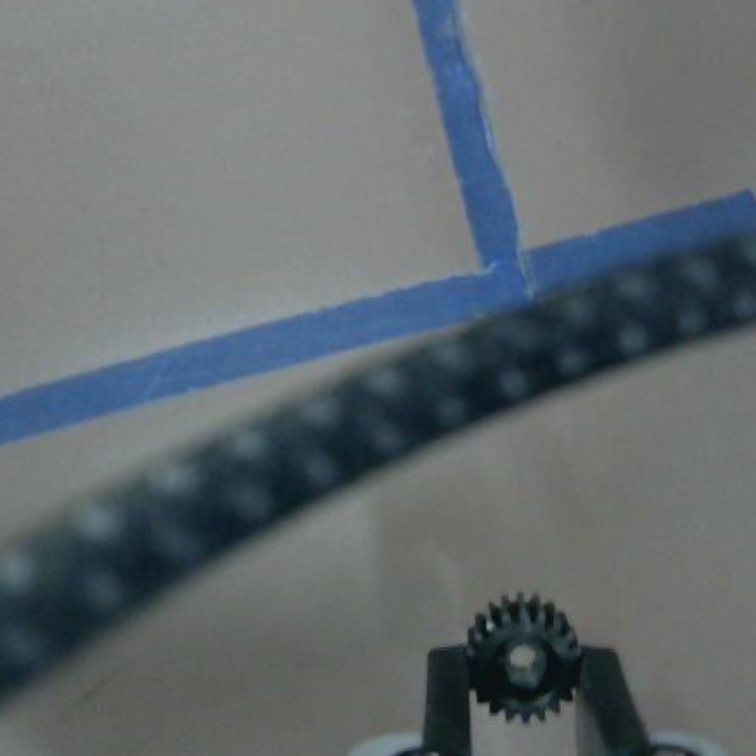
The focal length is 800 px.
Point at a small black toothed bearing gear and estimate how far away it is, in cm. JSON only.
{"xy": [521, 642], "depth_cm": 14.8}
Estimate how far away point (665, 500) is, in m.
0.175
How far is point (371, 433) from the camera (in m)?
0.172
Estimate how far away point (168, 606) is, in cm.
17.6
